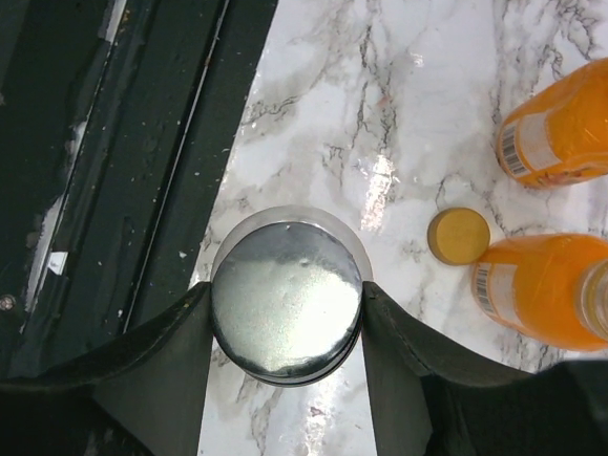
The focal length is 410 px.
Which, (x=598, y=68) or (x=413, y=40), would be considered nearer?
(x=598, y=68)

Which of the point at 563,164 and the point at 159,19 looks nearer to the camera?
the point at 563,164

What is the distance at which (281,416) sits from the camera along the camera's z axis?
0.917 ft

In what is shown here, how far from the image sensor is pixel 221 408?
0.28m

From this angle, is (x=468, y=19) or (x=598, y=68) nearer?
(x=598, y=68)

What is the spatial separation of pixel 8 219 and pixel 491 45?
0.36 meters

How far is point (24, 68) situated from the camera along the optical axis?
0.28m

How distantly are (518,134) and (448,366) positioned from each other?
0.23 m

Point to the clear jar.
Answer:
(281, 215)

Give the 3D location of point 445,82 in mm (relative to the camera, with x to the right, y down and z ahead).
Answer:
(100, -103, 292)

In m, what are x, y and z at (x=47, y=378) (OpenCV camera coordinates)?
(-0.043, 0.025, 0.068)

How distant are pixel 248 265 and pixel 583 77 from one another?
0.21 m

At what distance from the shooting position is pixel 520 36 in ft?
0.97

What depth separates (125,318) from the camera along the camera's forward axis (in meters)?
0.28

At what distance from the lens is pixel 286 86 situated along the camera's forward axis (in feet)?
0.95

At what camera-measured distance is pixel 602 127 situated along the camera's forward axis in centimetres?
20.3

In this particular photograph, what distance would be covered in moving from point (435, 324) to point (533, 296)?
0.277ft

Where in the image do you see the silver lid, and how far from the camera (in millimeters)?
[281,319], 129 millimeters

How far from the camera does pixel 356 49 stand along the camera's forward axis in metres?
0.29
